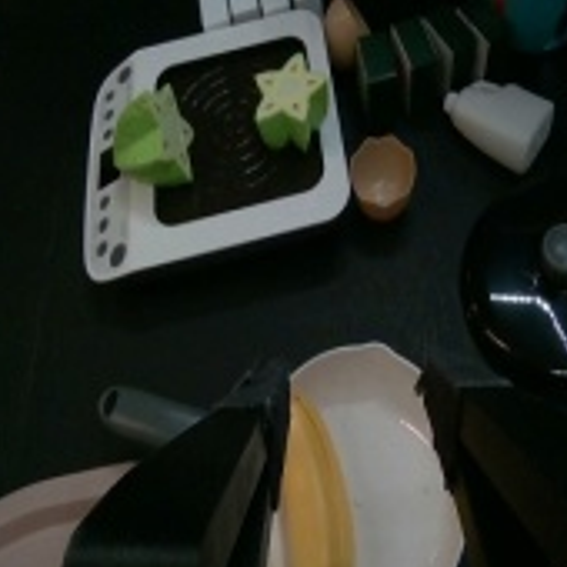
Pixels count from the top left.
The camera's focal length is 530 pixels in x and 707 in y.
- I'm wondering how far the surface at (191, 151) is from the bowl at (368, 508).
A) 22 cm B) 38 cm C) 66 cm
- A)
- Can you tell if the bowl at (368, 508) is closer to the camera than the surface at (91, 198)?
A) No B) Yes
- B)
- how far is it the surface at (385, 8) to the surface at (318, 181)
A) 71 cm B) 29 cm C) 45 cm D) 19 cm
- D)
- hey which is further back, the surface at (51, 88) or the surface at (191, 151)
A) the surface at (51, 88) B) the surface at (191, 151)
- A)
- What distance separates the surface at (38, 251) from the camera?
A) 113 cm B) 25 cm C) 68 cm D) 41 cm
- D)
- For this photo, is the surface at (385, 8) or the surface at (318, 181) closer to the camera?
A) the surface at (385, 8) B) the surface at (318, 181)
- B)
